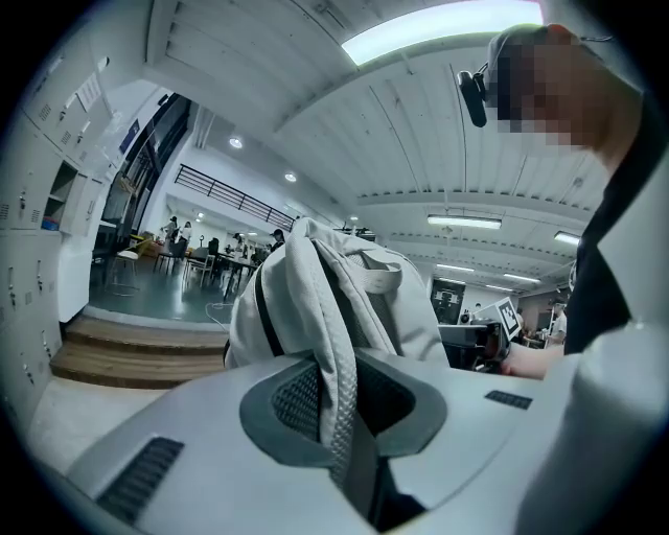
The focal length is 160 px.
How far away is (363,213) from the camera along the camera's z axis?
348.2cm

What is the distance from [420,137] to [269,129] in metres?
1.824

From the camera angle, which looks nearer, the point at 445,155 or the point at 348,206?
the point at 445,155

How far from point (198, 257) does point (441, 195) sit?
5104 mm

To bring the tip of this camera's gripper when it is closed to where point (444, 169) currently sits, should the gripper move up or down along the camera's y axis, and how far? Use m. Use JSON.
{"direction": "up", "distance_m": 1.434}

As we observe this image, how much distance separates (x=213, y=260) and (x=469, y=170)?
4.728 m

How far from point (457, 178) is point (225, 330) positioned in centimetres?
371.5

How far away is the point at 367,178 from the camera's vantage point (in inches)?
96.43

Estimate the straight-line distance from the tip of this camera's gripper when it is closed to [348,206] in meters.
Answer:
3.388

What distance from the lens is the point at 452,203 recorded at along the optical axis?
6.621ft

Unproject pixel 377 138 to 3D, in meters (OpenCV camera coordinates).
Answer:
(0.509, -1.649, 1.596)

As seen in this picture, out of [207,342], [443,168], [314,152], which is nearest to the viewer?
[207,342]

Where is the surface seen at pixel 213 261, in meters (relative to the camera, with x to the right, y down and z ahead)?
(-2.715, -0.199, 2.974)

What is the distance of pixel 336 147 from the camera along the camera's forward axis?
6.345ft

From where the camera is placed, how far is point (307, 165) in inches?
83.46

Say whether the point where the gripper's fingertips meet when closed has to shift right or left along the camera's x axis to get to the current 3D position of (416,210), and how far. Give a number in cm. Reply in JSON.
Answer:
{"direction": "right", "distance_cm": 162.7}

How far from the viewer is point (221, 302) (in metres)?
2.347

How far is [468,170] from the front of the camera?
1.510m

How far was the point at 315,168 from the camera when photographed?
223.4 centimetres

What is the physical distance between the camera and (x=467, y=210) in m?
2.266

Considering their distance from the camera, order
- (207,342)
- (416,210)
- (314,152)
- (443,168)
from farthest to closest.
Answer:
(416,210) > (314,152) > (443,168) > (207,342)

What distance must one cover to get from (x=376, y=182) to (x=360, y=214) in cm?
100.4

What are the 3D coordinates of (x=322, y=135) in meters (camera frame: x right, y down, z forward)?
(-0.194, -1.828, 1.741)

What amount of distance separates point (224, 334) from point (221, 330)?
0.089 meters

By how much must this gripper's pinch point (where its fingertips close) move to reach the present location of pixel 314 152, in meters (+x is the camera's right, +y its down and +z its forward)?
(-0.361, -1.897, 1.991)

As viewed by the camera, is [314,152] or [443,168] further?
[314,152]
